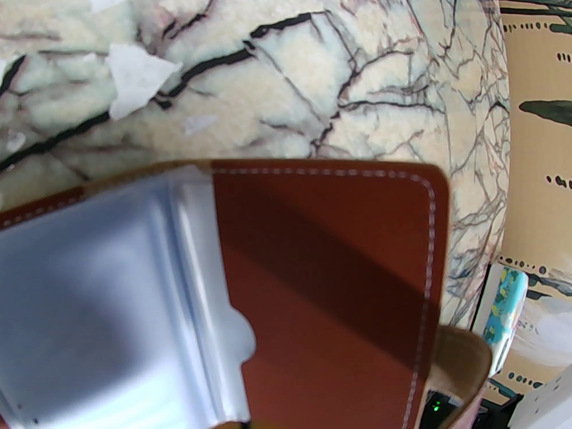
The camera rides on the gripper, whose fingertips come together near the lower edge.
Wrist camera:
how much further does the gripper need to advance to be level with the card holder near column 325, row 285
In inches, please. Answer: 0.5 inches
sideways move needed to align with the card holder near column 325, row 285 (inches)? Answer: Right by 1.0 inches
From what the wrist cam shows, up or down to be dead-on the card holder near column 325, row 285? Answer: Up
